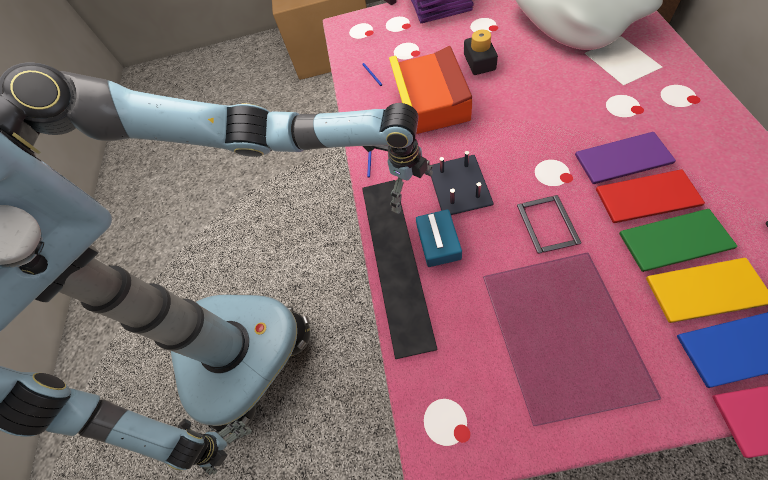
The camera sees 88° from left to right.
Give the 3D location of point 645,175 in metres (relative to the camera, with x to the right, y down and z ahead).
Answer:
(0.686, -0.169, 1.043)

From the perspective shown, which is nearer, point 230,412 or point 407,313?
point 407,313

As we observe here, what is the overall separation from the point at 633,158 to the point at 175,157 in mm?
2383

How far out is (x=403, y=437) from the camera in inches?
32.85

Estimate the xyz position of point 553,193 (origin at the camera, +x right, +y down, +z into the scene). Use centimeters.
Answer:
(45.1, -12.4, 105.8)

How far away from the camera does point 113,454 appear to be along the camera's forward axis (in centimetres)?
163.9

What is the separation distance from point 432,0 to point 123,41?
2501 mm

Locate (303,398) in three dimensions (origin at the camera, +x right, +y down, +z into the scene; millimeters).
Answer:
(-330, 651, 1633)

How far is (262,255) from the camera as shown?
6.537 feet

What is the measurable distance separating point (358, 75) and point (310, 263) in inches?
35.94

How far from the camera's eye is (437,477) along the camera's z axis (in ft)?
2.596

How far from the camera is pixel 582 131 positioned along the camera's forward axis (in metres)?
1.140

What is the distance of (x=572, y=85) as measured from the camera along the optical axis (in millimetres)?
1228

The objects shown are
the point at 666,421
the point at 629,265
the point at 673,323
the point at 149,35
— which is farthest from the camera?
the point at 149,35

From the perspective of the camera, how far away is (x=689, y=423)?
77.2cm

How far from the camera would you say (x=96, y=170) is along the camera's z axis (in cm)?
243.6

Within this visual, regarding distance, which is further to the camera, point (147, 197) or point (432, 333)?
point (147, 197)

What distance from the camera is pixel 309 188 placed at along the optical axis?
2.152m

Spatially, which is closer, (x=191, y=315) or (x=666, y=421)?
(x=666, y=421)

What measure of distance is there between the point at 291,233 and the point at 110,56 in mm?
2115

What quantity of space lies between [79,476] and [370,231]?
164.4 centimetres

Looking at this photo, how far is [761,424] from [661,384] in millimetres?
163

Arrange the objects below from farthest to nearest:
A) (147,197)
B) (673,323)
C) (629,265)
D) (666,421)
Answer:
(147,197), (629,265), (673,323), (666,421)
